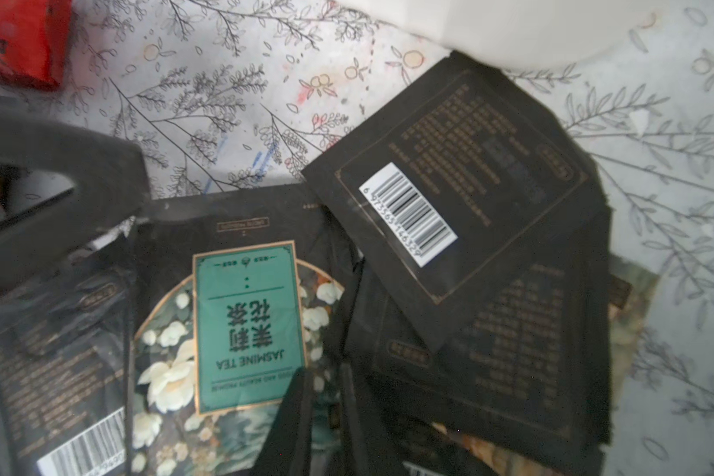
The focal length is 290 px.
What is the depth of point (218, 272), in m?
0.107
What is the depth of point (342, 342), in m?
0.105
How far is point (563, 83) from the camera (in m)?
0.117
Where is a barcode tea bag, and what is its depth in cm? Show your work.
Position in the image: (461, 179)
Opposite edges: (368, 261), (553, 115)
Apparent span = √((553 − 368)² + (261 − 115)²) = 236 px
Physical span ≈ 8.4 cm
Distance from the camera = focal length × physical span / apparent span = 290 × 8.4 / 236 = 10.3 cm
